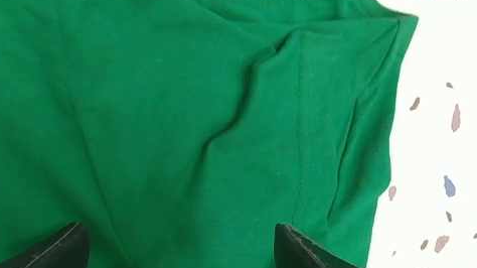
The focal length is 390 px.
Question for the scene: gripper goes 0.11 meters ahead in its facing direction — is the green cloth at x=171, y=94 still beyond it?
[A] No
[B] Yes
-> A
